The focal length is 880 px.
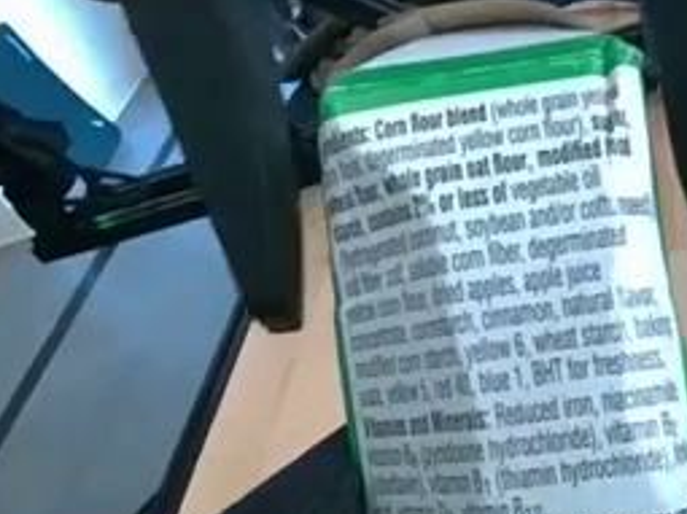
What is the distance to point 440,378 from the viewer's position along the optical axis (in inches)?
3.25

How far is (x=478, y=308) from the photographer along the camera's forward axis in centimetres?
8.2

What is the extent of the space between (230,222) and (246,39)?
2.4 centimetres

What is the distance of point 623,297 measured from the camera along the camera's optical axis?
0.259ft

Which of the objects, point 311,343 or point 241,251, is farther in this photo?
point 311,343

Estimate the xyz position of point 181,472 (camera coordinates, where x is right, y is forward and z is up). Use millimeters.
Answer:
(-97, 548, -133)

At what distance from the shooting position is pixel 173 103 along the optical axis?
100 mm

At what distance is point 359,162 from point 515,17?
0.083 feet

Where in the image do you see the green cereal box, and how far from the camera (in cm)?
[521, 402], 7.9 cm

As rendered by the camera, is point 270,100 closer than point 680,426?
No

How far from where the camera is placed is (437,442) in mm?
82

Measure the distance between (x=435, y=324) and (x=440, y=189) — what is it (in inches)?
0.51

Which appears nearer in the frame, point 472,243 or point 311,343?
point 472,243

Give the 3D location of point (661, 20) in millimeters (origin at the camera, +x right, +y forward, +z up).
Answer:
(40, 107, 30)

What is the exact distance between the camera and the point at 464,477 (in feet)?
0.26

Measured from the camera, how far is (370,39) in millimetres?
101

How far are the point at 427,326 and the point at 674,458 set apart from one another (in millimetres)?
26

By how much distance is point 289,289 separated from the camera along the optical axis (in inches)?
3.93
